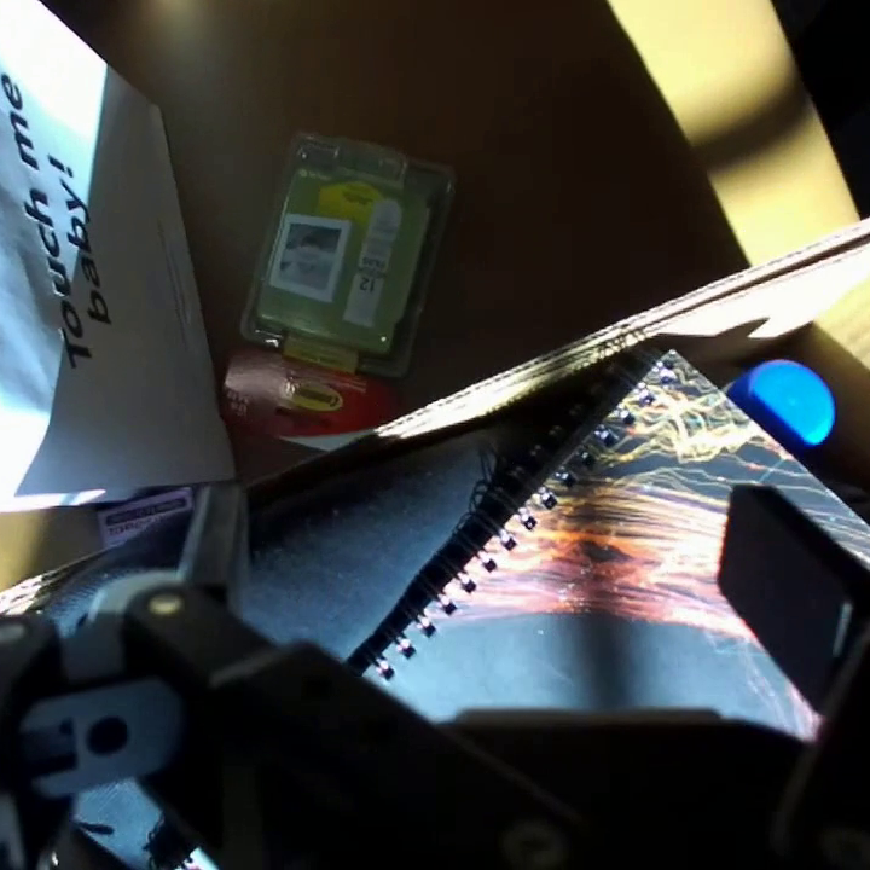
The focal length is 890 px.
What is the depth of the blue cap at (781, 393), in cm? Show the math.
Actual span ≈ 3.2 cm
Edges: (752, 368), (829, 434)
Span in the image = √((829 - 752)² + (434 - 368)²) = 101 px
Depth = focal length × actual span / span in the image = 890 × 3.2 / 101 = 28.2 cm
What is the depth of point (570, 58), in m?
0.565
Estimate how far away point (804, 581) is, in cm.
13.4
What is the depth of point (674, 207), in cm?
54.8
